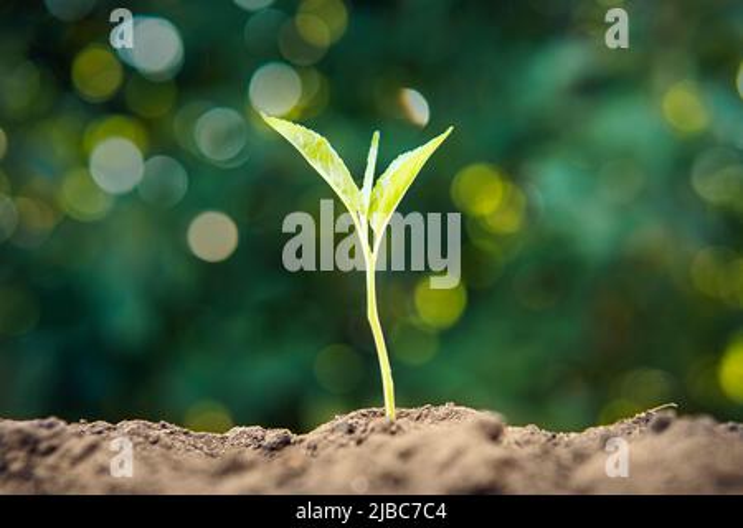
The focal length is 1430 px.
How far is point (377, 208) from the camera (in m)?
0.397
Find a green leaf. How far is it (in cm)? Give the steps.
Pixel: (398, 182)
Edge pixels: (372, 228), (449, 127)
Size in pixels = sqrt((449 - 372)^2 + (228 - 127)^2) = 127 px
Physical size ≈ 3.5 cm
Depth = focal length * physical size / size in pixels = 1430 * 3.5 / 127 = 39.4 cm
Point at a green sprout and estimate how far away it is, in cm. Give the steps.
Pixel: (364, 210)
Edge pixels: (317, 134), (393, 418)
Size in pixels = sqrt((393 - 317)^2 + (418 - 134)^2) = 294 px
Physical size ≈ 8.0 cm
Depth = focal length * physical size / size in pixels = 1430 * 8.0 / 294 = 38.9 cm
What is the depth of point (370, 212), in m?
0.400
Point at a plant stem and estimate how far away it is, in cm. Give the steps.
Pixel: (378, 335)
Edge pixels: (367, 253), (392, 419)
Size in pixels = sqrt((392 - 367)^2 + (419 - 253)^2) = 168 px
Physical size ≈ 4.7 cm
Depth = focal length * physical size / size in pixels = 1430 * 4.7 / 168 = 40.0 cm
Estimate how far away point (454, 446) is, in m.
0.346
